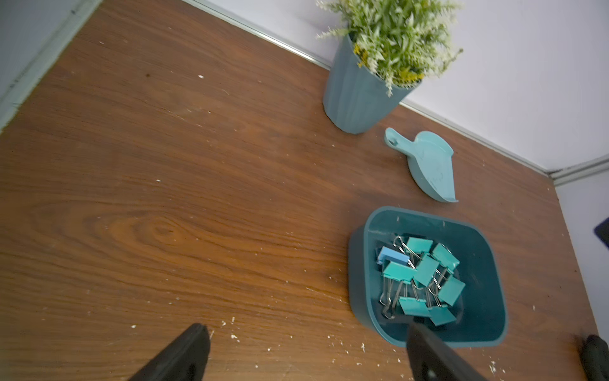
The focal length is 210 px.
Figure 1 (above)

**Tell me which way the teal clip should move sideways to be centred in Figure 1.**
Left.

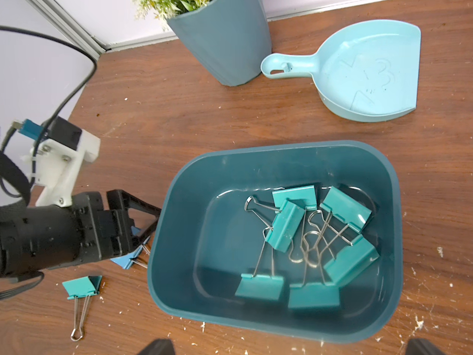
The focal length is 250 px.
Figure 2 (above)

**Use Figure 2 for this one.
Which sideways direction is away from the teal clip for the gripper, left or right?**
Right.

